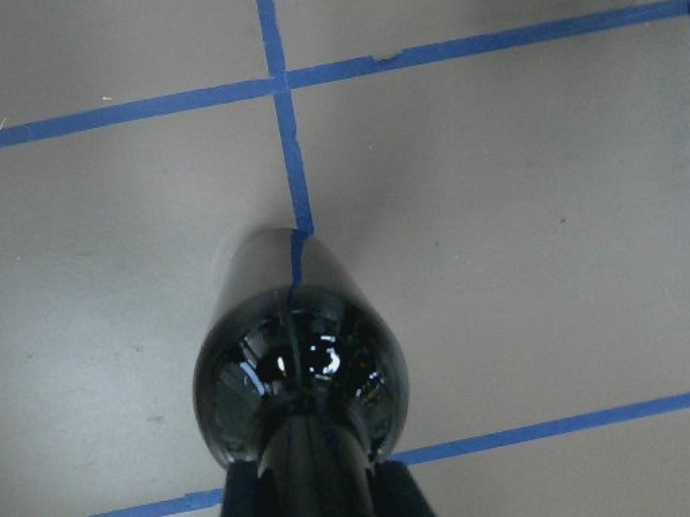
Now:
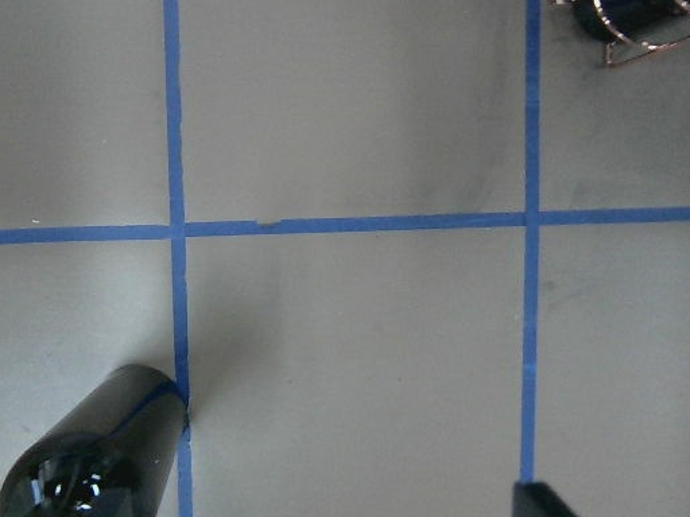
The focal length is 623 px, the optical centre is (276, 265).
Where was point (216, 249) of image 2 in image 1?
[329, 98]
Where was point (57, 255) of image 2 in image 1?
[140, 135]
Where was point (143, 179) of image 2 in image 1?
[229, 24]
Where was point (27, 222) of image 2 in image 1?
[97, 100]
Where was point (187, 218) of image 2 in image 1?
[289, 66]
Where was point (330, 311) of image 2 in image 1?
[473, 153]
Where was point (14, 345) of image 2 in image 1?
[106, 252]
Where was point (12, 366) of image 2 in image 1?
[109, 278]
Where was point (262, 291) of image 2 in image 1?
[390, 141]
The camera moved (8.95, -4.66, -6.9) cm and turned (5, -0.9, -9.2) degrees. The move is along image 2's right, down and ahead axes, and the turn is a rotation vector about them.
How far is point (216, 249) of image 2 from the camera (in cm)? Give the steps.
Same point in image 1: (329, 98)
Lens distortion: small
Without the rotation = (329, 98) rotated by (-5, 0.9, 9.2) degrees = (359, 166)
Parallax in x = 359 − 216 = 143 px
Pixels from centre = 359 − 276 = 83 px
Depth = (focal length × move right − pixels from centre × move ahead) / parallax = (623 × 8.95 − 83 × (-6.9)) / 143 = (5575.85 − (-572.7)) / 143 = 6148.55 / 143 = 43.0 cm
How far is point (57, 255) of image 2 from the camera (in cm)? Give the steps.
Same point in image 1: (140, 135)
Lens distortion: small
Without the rotation = (140, 135) rotated by (-5, 0.9, 9.2) degrees = (170, 172)
Parallax in x = 170 − 57 = 113 px
Pixels from centre = 170 − 276 = -106 px
Depth = (focal length × move right − pixels from centre × move ahead) / parallax = (623 × 8.95 − (-106) × (-6.9)) / 113 = (5575.85 − 731.4) / 113 = 4844.45 / 113 = 42.9 cm
